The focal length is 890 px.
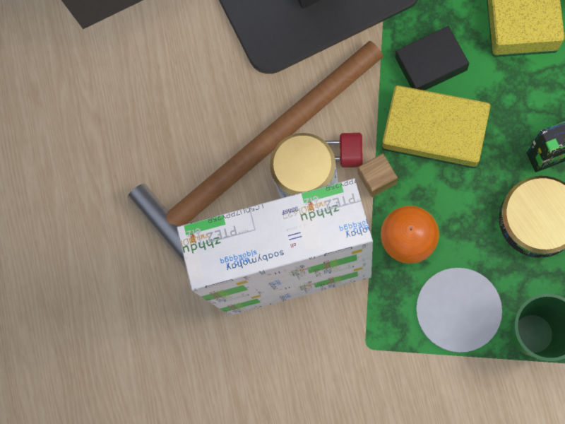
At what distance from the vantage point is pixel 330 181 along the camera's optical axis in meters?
0.890

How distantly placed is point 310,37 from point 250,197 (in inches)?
7.91

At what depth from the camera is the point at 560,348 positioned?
0.896 metres

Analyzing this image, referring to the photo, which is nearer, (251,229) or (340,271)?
(251,229)

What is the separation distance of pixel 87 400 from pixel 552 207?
1.793ft

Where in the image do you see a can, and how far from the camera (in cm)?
[534,216], 94.4 cm

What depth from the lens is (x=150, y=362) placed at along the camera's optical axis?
98.4 cm

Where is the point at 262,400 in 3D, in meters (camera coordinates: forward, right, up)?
(0.964, -0.022, -0.204)

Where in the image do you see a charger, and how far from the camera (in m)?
[349, 149], 0.991 m

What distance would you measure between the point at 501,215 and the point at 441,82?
17.1cm

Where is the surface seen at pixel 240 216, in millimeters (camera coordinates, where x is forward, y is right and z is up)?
(777, -37, -4)

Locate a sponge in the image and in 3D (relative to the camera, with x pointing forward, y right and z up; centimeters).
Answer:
(436, 126), at (98.1, 16.9, 9.4)

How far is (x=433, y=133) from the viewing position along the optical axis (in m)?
0.980

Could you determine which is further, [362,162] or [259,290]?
[362,162]

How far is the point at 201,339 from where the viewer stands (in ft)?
3.229

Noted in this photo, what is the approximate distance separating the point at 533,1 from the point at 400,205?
27.2cm

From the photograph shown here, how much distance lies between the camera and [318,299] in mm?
982

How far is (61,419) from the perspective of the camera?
3.215 ft

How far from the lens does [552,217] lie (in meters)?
0.942

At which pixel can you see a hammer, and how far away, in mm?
(248, 153), 997 mm

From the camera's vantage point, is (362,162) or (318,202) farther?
(362,162)
